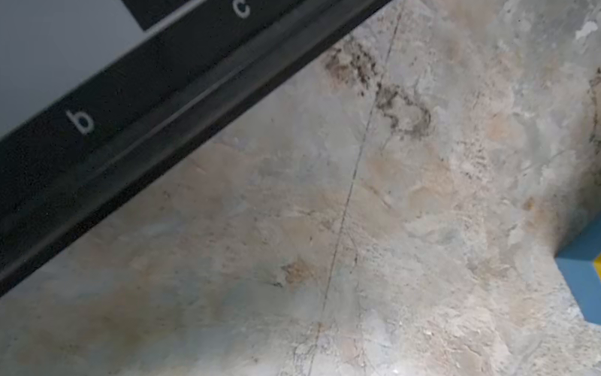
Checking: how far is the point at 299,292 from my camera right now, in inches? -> 6.3 inches
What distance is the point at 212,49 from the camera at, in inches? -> 4.6 inches
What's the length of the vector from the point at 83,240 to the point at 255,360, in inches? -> 2.3 inches
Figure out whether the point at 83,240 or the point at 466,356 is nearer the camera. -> The point at 83,240
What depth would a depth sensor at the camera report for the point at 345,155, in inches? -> 6.5 inches
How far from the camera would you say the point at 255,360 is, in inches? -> 6.1 inches
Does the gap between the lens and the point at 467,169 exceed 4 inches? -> Yes
